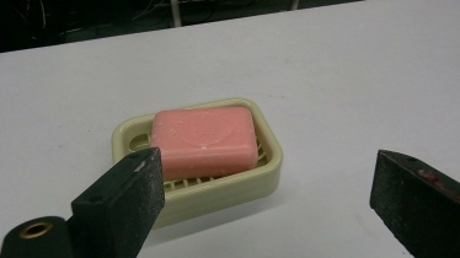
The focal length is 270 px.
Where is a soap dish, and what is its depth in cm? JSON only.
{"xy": [196, 195], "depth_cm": 18.2}
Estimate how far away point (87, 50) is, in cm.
32.7
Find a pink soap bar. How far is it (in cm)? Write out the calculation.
Location: (203, 138)
Opposite edges: (158, 146), (254, 138)
Span in pixels = √((254 - 158)² + (146 - 138)²) = 96 px
Physical span ≈ 6.9 cm
Depth = focal length × physical span / span in pixels = 270 × 6.9 / 96 = 19.4 cm
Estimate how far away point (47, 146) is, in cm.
23.4
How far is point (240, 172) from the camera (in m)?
0.192
